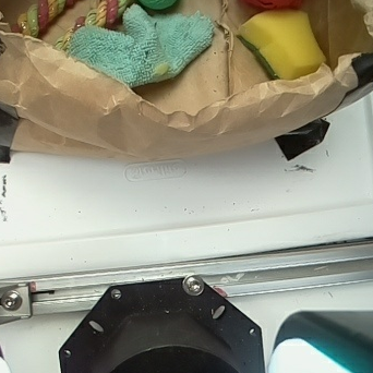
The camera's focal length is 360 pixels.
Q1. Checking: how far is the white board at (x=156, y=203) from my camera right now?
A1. About 11.8 inches

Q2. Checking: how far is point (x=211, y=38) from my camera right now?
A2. About 11.9 inches

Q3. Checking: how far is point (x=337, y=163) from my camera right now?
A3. About 12.7 inches

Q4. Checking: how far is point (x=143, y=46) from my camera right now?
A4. About 10.4 inches

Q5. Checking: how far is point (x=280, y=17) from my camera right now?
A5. About 10.9 inches

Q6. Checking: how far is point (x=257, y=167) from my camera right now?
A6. About 12.3 inches

